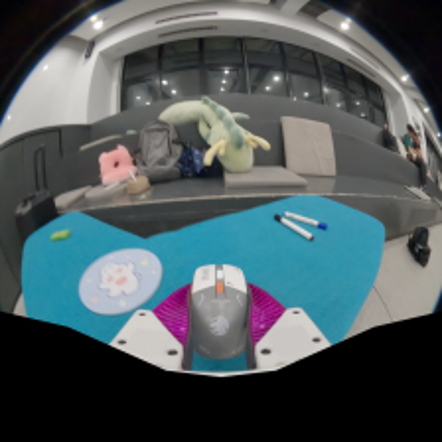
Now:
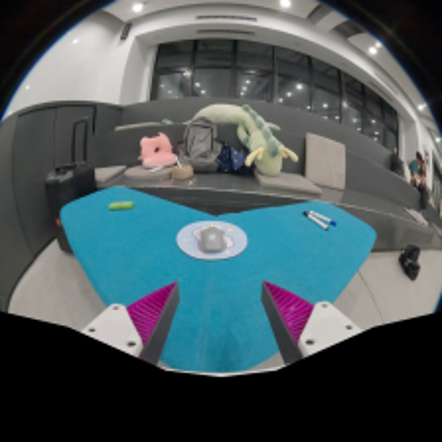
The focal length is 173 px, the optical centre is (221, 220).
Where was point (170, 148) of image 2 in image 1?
[130, 160]
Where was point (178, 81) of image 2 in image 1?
[147, 89]
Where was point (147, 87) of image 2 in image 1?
[116, 100]
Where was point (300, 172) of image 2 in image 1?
[280, 163]
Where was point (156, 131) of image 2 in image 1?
[115, 144]
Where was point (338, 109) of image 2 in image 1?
[319, 95]
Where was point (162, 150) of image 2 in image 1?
[122, 164]
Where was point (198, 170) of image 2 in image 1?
[156, 180]
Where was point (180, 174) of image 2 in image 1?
[134, 188]
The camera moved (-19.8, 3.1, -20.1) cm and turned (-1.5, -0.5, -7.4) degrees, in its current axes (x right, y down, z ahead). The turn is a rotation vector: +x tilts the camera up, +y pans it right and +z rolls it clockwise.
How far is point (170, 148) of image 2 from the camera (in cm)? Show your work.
Match in image 1: (130, 160)
Lens distortion: too large to triangulate
Depth ≈ 136.9 cm
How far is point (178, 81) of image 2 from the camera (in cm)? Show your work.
Match in image 1: (147, 89)
Lens distortion: too large to triangulate
Depth ≈ 222.7 cm
